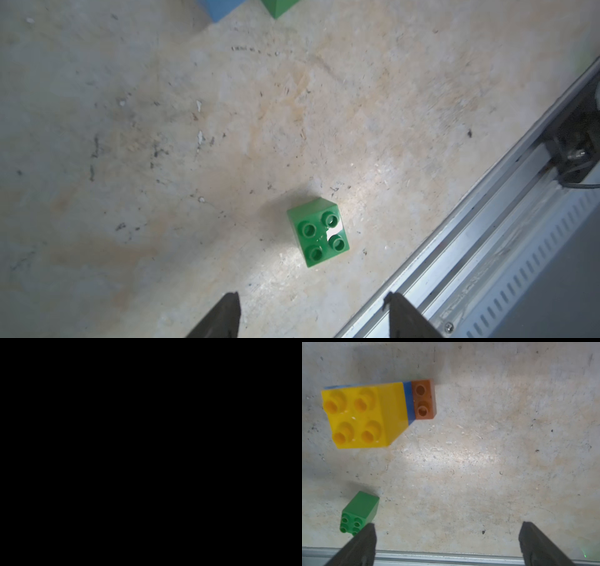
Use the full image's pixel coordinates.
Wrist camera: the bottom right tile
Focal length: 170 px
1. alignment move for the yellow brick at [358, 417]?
52mm to the left / 51mm up.
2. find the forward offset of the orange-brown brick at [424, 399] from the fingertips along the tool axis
77mm.
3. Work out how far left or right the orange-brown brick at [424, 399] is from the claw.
25mm to the left.
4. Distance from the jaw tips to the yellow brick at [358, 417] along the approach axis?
23mm.
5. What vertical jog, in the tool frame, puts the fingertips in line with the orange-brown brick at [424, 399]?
44mm up.
